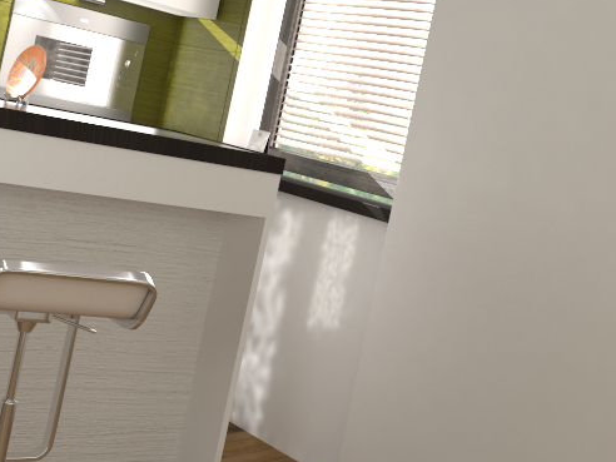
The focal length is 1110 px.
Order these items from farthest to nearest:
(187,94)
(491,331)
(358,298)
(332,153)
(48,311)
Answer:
(187,94) > (332,153) > (358,298) > (491,331) > (48,311)

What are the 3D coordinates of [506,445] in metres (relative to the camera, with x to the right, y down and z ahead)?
(0.60, 0.64, 3.39)

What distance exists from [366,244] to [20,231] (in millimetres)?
1355

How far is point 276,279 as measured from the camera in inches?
177

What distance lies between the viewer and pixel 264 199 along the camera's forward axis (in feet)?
11.5

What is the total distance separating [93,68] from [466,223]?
2186mm

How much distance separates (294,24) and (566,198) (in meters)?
1.94

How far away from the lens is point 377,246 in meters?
4.07

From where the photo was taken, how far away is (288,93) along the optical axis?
489 cm

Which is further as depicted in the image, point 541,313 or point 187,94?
point 187,94

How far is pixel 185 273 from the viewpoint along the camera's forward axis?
11.9 feet

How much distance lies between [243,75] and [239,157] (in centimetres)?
154

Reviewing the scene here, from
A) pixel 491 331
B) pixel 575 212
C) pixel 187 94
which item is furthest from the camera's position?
pixel 187 94

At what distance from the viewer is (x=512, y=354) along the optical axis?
340 cm

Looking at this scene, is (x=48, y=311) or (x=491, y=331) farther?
(x=491, y=331)

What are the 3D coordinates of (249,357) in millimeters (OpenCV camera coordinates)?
(-234, 509, 4587)

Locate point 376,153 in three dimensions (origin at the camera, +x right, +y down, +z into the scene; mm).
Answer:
(273, -310, 4419)

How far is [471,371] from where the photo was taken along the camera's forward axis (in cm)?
353

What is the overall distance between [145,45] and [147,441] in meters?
2.17

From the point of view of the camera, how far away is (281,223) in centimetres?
452

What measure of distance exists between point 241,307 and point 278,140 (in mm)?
1473

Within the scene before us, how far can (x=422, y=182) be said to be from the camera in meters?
3.77

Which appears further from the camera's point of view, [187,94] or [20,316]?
[187,94]
